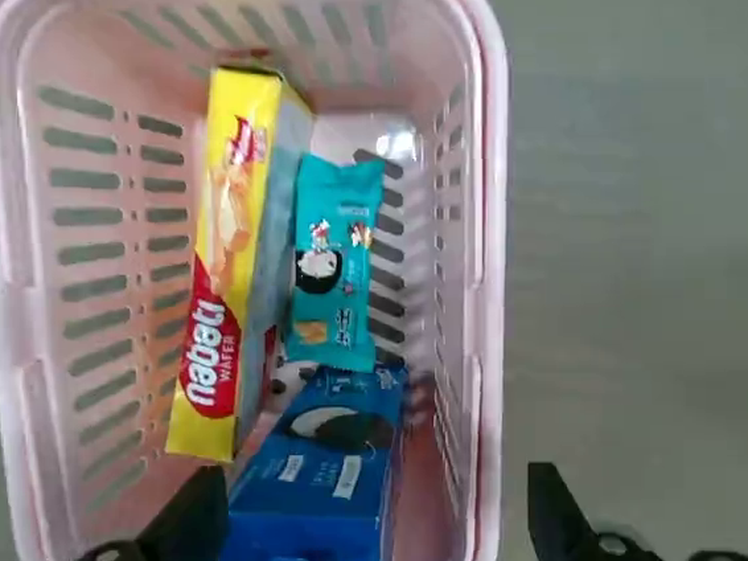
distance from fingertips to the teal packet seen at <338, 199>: 19 cm
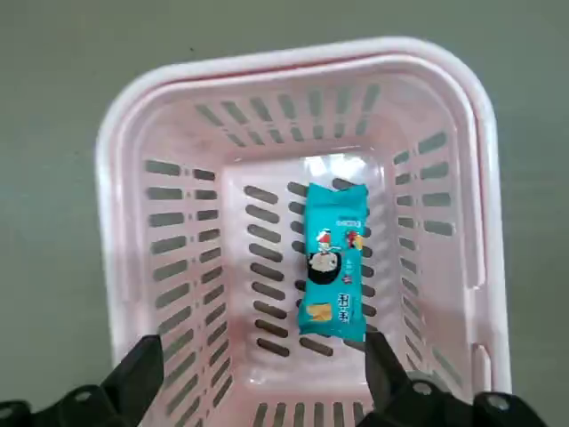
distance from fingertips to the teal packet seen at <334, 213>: 15 cm
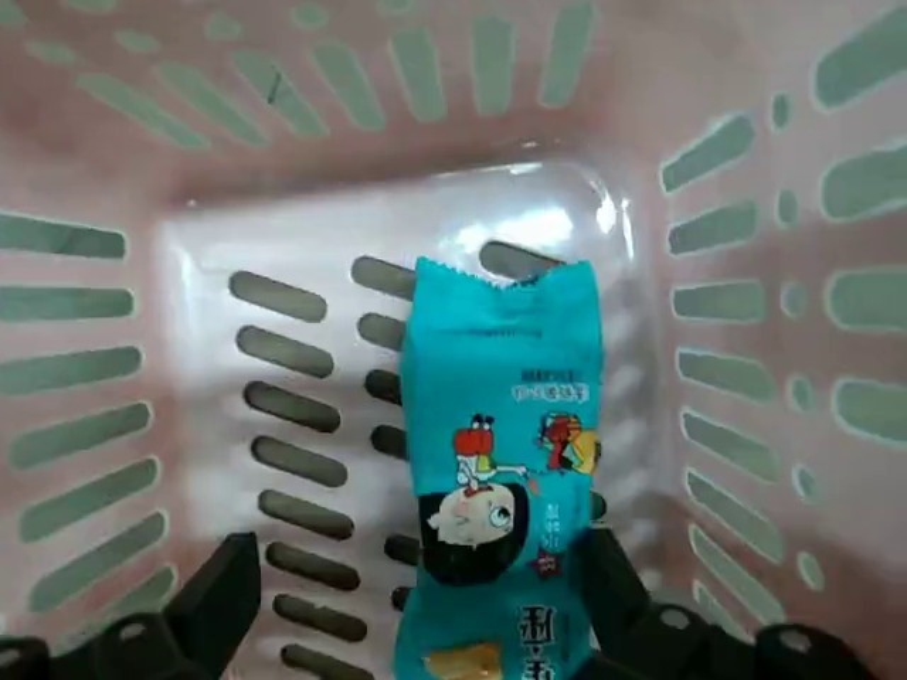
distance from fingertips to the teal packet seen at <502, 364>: 5 cm
